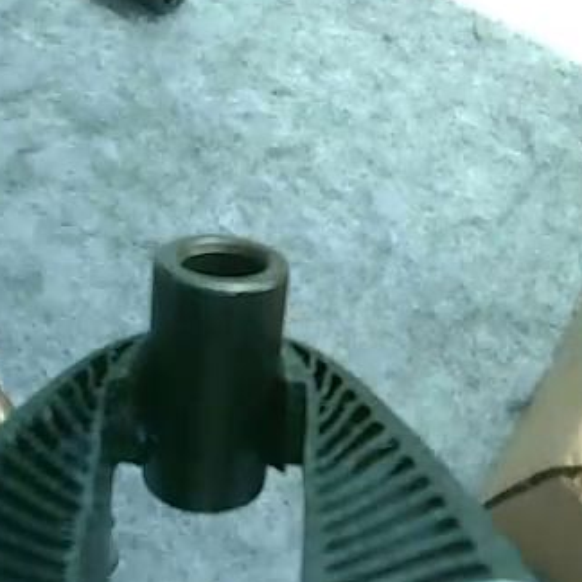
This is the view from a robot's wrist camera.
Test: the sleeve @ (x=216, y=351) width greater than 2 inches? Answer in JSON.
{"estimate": false}
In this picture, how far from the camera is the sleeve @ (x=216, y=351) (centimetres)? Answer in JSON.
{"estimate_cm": 10.7}
